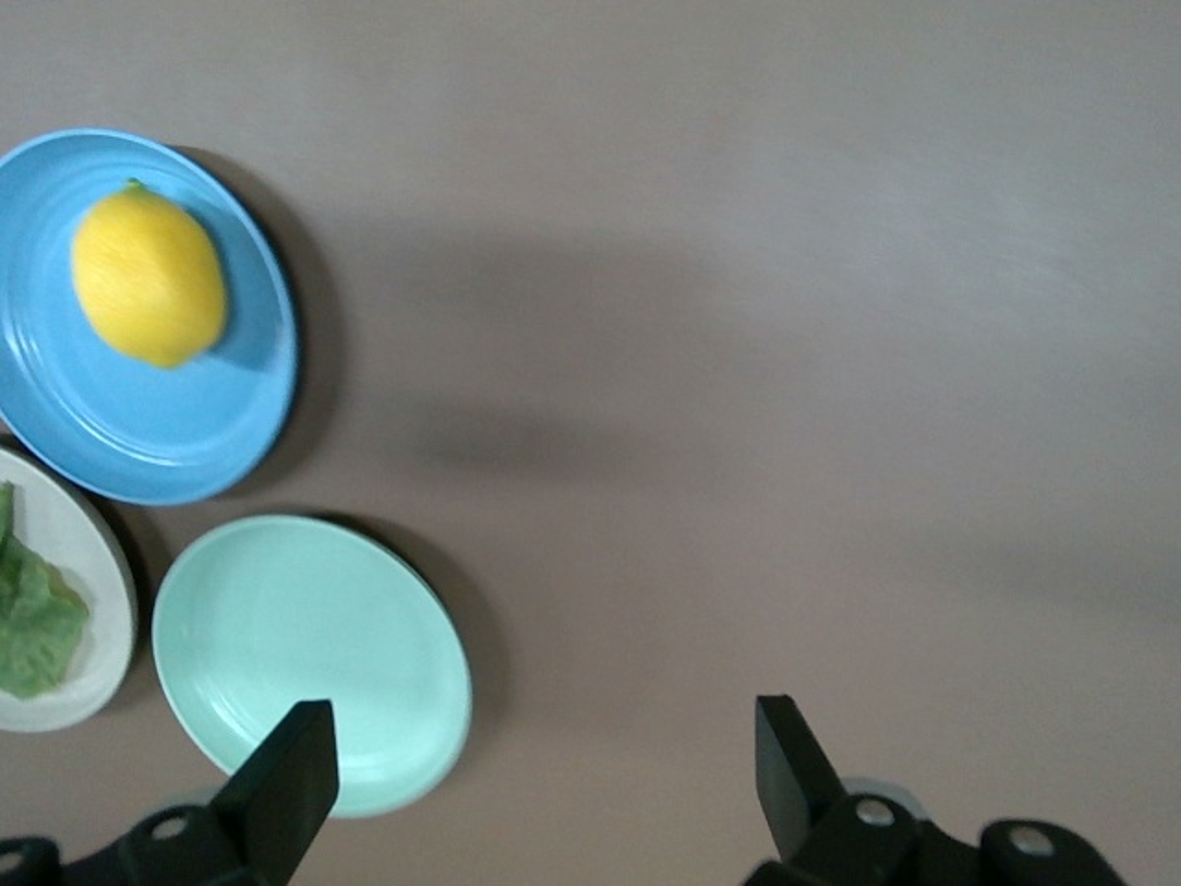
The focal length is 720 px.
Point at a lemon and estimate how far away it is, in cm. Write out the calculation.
Location: (148, 277)
Opposite edges: (88, 318), (210, 237)
Apparent size = √((210 − 88)² + (318 − 237)²) = 146 px
True size ≈ 6.8 cm
Depth = focal length × true size ÷ apparent size = 720 × 6.8 ÷ 146 = 33.5 cm
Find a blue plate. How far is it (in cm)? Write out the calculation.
Location: (185, 434)
Opposite edges: (149, 141), (149, 504)
Apparent size = 504 − 141 = 363 px
True size ≈ 19.2 cm
Depth = focal length × true size ÷ apparent size = 720 × 19.2 ÷ 363 = 38.1 cm
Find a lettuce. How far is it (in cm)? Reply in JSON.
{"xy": [28, 619], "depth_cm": 43.8}
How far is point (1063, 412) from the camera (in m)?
0.337
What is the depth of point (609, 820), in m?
0.439
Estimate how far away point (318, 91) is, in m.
0.353
